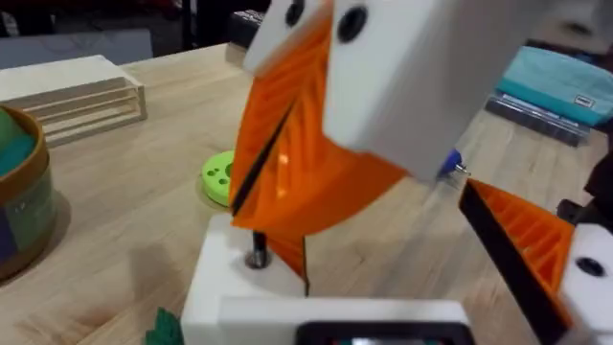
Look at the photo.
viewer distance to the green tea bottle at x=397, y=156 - not found
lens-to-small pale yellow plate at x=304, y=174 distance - no small pale yellow plate visible
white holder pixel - x=288, y=307
